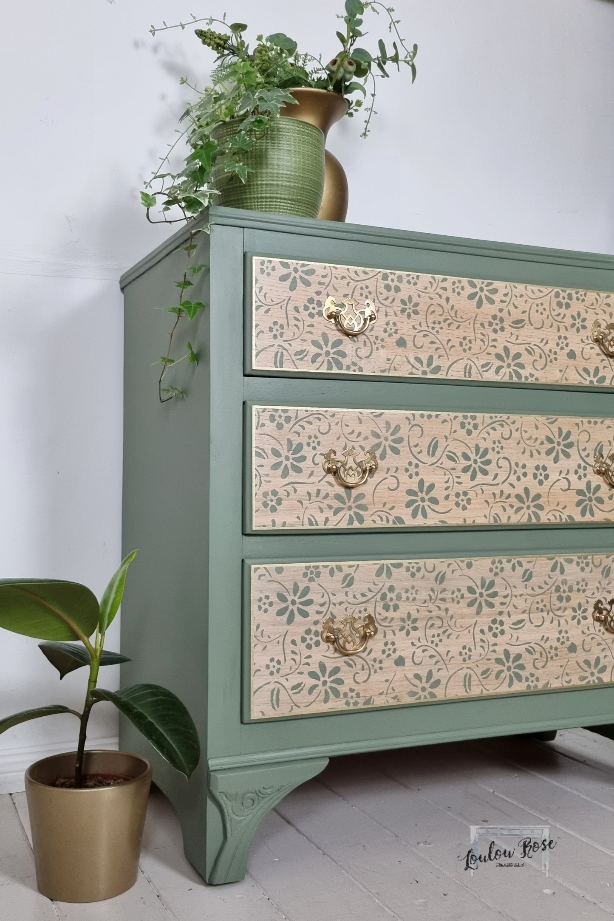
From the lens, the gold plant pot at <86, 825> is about 54.0 inches away.
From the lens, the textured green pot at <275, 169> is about 58.7 inches away.
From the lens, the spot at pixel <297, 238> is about 57.0 inches away.
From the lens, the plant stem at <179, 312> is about 57.1 inches away.
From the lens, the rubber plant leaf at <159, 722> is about 53.5 inches away.
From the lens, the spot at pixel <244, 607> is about 55.6 inches away.
